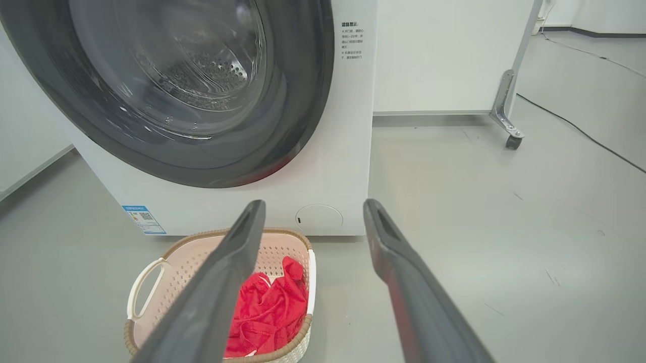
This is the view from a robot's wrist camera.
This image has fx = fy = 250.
further back: the spot at (58, 205) or the spot at (210, 200) ... The spot at (58, 205).
the spot at (520, 205) camera range ... 27.7 inches.
viewer distance to the spot at (432, 227) ... 26.5 inches.
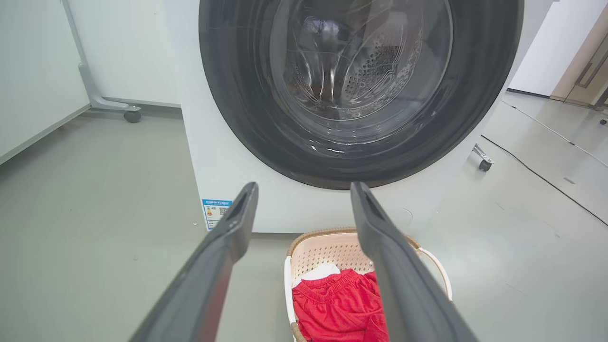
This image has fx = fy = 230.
further back: the spot at (319, 54) or the spot at (134, 88) ... The spot at (134, 88).
the spot at (183, 66) camera range ... 14.6 inches.
viewer distance to the spot at (458, 241) ... 31.2 inches.
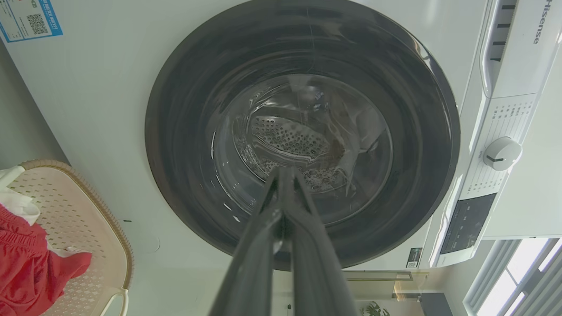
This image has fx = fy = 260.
further back: the spot at (353, 240) or the spot at (334, 86) ... The spot at (353, 240).
the spot at (331, 200) camera range ... 19.5 inches.
viewer distance to the spot at (210, 78) ... 14.4 inches.
